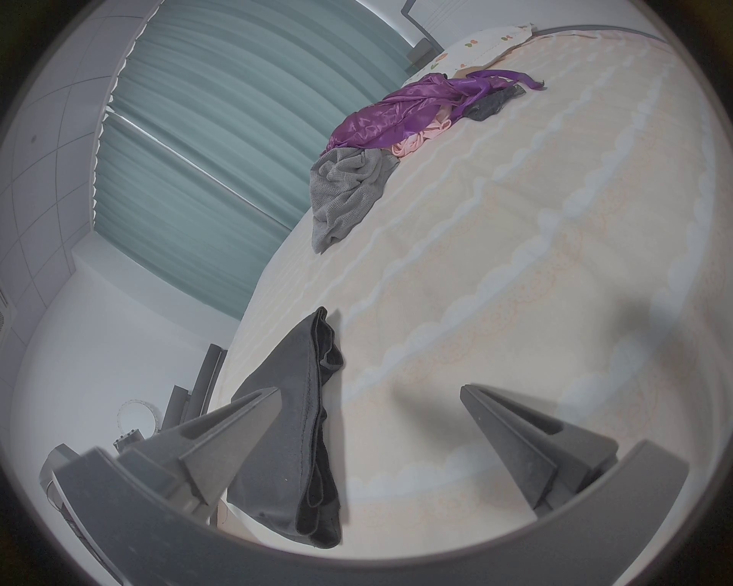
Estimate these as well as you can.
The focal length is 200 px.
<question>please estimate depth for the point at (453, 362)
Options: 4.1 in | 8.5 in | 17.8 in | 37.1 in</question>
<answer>4.1 in</answer>
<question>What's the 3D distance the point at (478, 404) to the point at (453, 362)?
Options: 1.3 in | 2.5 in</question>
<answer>1.3 in</answer>
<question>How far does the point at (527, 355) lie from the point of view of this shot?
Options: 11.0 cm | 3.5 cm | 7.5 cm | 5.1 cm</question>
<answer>7.5 cm</answer>
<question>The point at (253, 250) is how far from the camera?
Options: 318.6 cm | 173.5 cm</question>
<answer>173.5 cm</answer>
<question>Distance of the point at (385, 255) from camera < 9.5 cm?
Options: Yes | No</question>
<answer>No</answer>
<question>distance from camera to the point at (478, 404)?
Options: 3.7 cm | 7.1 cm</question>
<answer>7.1 cm</answer>
